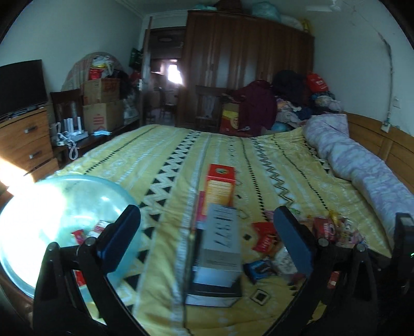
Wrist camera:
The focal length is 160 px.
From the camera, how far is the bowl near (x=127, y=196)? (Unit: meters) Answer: Approx. 0.314 m
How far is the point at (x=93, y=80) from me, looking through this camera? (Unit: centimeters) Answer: Approx. 119.5 cm
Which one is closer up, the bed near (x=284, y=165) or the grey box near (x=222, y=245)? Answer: The grey box
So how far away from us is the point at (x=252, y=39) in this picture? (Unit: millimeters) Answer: Approx. 1607 mm
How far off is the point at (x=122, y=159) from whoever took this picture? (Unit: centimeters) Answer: Approx. 70.6 cm
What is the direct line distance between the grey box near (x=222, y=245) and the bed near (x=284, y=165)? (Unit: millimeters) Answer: Approx. 836 mm
